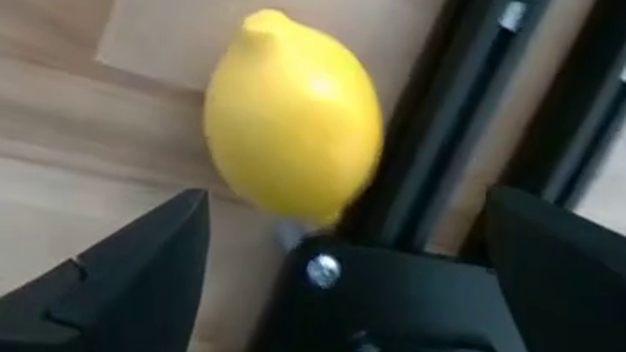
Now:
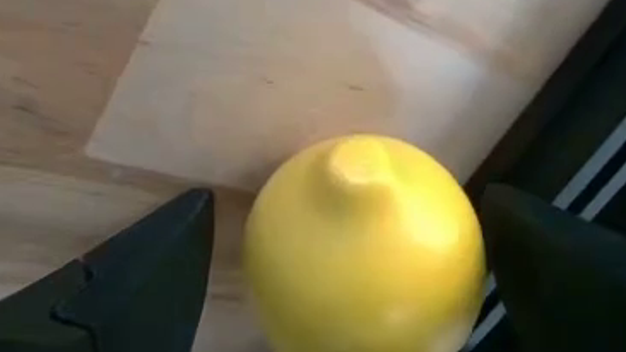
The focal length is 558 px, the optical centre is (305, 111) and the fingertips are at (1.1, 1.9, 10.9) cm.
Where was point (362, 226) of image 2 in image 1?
[262, 60]
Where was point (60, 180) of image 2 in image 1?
[83, 80]
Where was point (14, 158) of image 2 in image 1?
[49, 61]
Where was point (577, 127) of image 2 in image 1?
[464, 32]
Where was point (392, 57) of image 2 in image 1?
out of view
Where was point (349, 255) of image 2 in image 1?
[260, 78]
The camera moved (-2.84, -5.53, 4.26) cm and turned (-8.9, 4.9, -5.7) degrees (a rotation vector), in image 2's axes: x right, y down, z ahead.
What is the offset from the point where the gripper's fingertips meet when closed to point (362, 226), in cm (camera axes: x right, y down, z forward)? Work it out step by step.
In image 1: (262, 60)
Lens distortion: small
Corrected for the turn = (262, 60) rotated by (8.9, -4.9, 5.7) degrees = (222, -37)
Disparity in y = -37 − 226 = -263 px
Pixels from centre = -37 − 111 = -148 px
Depth = (focal length × move down − pixels from centre × move ahead) / disparity = (558 × (-5.53) − (-148) × 4.26) / (-263) = (-3085.74 − (-630.48)) / (-263) = -2455.26 / (-263) = 9.3 cm
Right of the camera = (x − centre x) × depth / focal length = (362 − 305) × 9.3 / 558 = 1.0 cm
Down from the camera = (y − centre y) × depth / focal length = (226 − 111) × 9.3 / 558 = 1.9 cm
Offset = (right, down, depth) − fingertips = (1.0, 1.9, 9.3) − (1.1, 1.9, 10.9) = (-0.1, 0.0, -1.6) cm
Between the fingers? yes
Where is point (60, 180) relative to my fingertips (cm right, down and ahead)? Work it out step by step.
In image 1: (83, 80)
Lens distortion: small
Corrected for the turn = (83, 80) rotated by (8.9, -4.9, 5.7) degrees = (28, -37)
Disparity in y = -37 − 180 = -217 px
Pixels from centre = -37 − 111 = -148 px
Depth = (focal length × move down − pixels from centre × move ahead) / disparity = (558 × (-5.53) − (-148) × 4.26) / (-217) = (-3085.74 − (-630.48)) / (-217) = -2455.26 / (-217) = 11.3 cm
Right of the camera = (x − centre x) × depth / focal length = (60 − 305) × 11.3 / 558 = -5.0 cm
Down from the camera = (y − centre y) × depth / focal length = (180 − 111) × 11.3 / 558 = 1.4 cm
Offset = (right, down, depth) − fingertips = (-5.0, 1.4, 11.3) − (1.1, 1.9, 10.9) = (-6.1, -0.5, 0.4) cm
Between the fingers? no
